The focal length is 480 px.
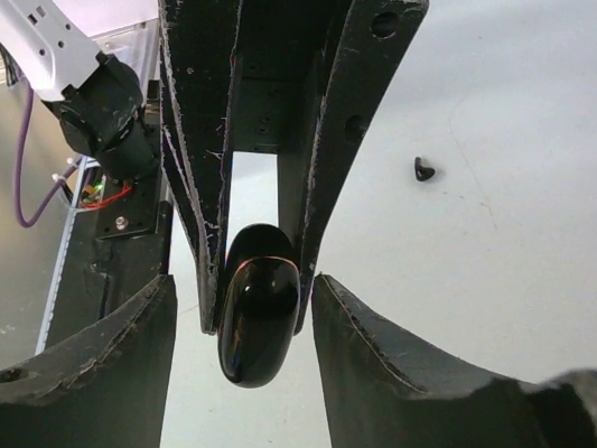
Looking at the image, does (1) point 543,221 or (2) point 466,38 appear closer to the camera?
(1) point 543,221

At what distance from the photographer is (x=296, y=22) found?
14.7cm

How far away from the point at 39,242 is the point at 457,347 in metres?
0.454

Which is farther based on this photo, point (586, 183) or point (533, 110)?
point (533, 110)

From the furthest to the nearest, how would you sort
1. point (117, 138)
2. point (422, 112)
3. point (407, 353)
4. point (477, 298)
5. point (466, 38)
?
point (466, 38) → point (422, 112) → point (117, 138) → point (477, 298) → point (407, 353)

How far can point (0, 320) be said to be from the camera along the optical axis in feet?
1.582

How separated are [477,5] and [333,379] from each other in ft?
2.000

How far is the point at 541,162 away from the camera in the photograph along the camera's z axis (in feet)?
1.533

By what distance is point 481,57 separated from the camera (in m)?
0.555

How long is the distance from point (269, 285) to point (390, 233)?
1.069 feet

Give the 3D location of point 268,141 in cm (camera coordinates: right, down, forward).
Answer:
(-1.3, -3.4, 20.1)

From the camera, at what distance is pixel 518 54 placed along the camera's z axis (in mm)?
546

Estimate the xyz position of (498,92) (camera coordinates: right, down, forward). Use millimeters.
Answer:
(206, -136, 523)

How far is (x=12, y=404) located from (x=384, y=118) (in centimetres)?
52.4

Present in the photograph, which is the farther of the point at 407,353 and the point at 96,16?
the point at 96,16

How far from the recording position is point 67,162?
598mm

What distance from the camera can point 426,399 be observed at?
0.190 ft

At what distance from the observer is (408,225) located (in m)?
0.457

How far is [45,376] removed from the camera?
0.067 metres

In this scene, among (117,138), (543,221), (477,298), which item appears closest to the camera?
(477,298)

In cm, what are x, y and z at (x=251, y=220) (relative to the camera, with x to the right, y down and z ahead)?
(-4.9, -0.4, 49.3)

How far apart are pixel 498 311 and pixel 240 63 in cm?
32.9

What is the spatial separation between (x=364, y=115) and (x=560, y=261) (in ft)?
1.082
